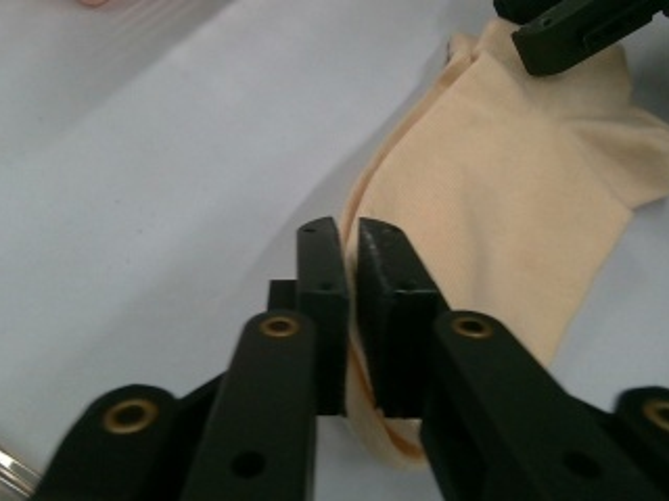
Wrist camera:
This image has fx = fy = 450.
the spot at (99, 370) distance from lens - 10.9 cm
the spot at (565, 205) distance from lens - 17.0 cm
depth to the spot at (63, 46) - 14.4 cm
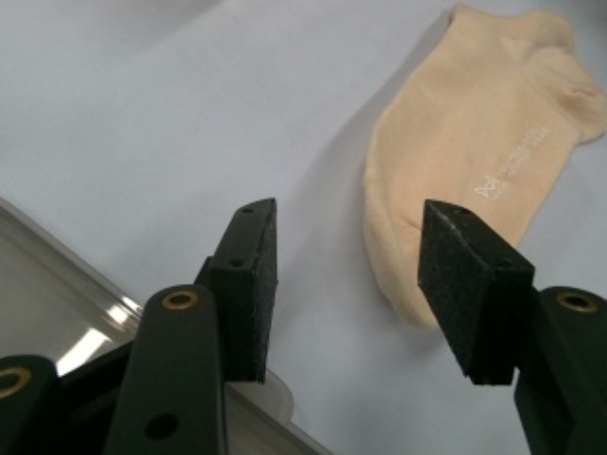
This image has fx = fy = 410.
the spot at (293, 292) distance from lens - 13.5 cm
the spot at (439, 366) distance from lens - 13.5 cm
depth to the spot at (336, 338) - 13.2 cm
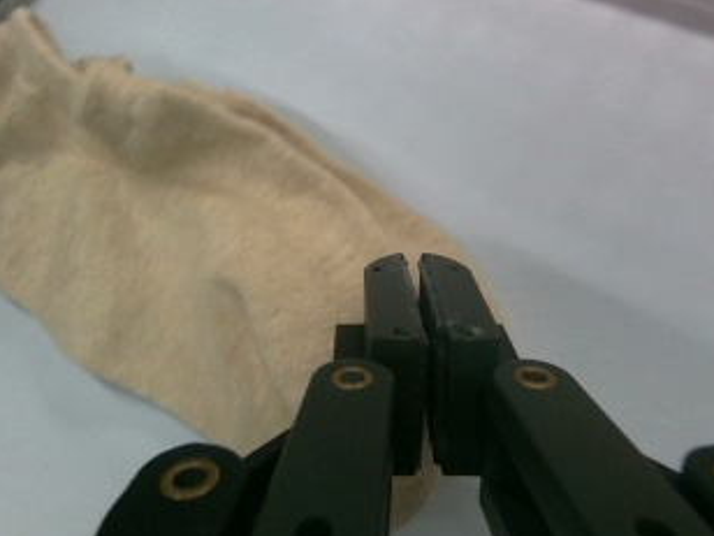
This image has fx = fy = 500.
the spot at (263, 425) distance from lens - 10.5 cm
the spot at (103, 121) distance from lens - 13.9 cm
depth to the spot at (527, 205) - 13.4 cm
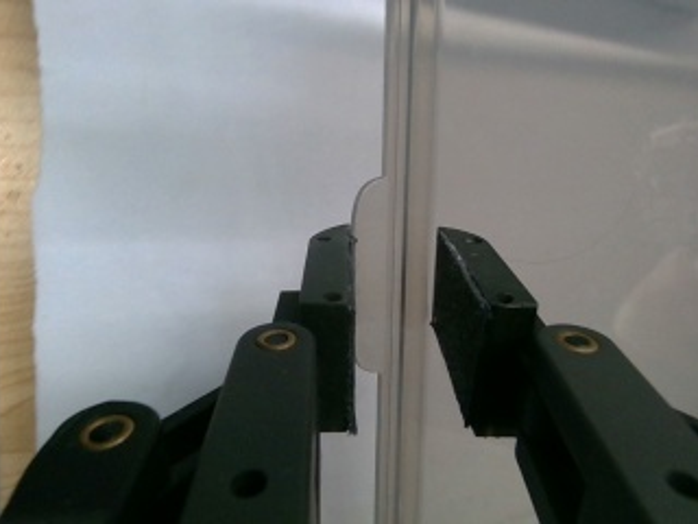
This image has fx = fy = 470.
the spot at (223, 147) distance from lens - 14.2 cm
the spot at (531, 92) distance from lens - 20.2 cm
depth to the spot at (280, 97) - 15.2 cm
